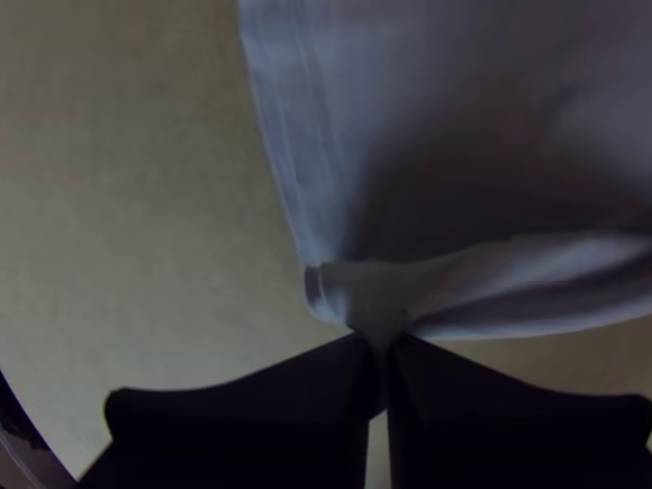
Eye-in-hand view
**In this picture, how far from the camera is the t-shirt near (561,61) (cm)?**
13 cm

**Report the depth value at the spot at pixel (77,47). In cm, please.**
15 cm

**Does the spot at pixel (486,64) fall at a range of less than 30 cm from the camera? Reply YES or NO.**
YES

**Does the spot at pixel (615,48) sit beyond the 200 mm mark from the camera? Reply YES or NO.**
NO

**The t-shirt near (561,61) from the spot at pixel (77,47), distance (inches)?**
9 in

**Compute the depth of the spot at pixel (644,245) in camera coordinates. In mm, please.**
134 mm

